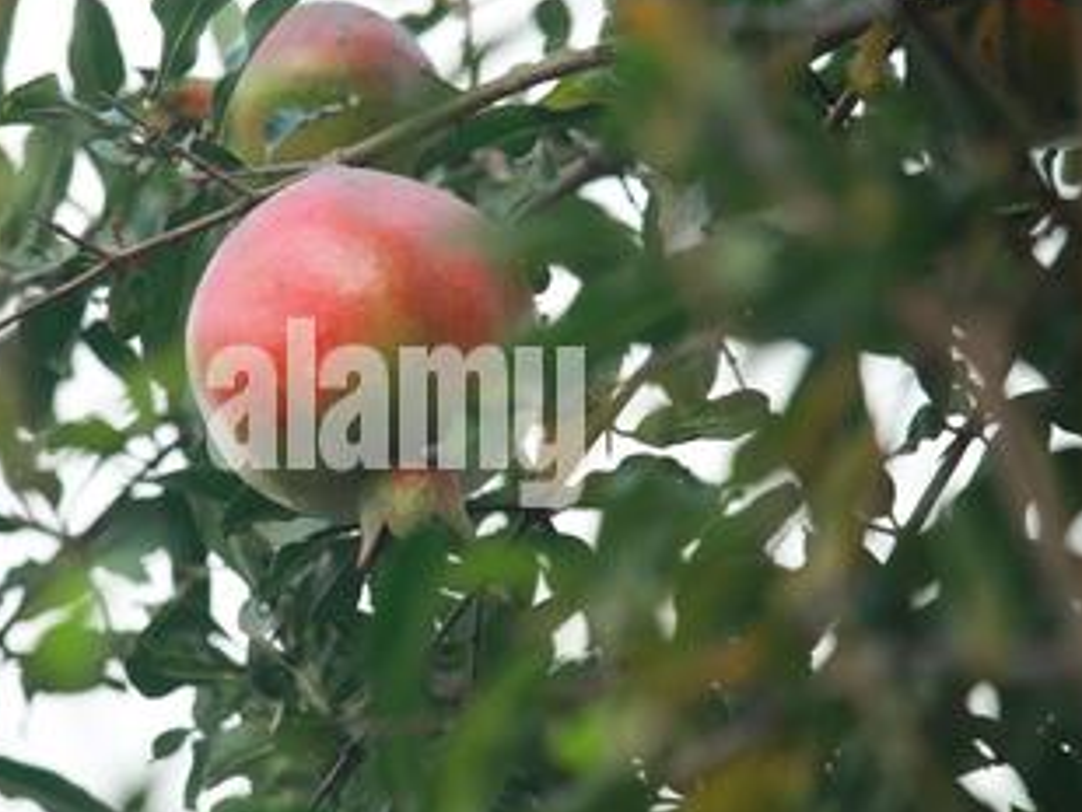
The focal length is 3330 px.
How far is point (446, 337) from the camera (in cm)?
83.3
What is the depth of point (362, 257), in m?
0.83
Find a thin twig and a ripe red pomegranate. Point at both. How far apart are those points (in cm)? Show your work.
Thin twig: at (243, 208), depth ≈ 89.1 cm
Ripe red pomegranate: at (348, 302), depth ≈ 83.0 cm
Difference across the image ≈ 4.0 cm
Depth difference = 89.1 − 83.0 = 6.1 cm
Distance = √(difference across the image² + depth difference²) = √(4.0² + 6.1²) = 7.3 cm
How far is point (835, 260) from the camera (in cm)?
57.2
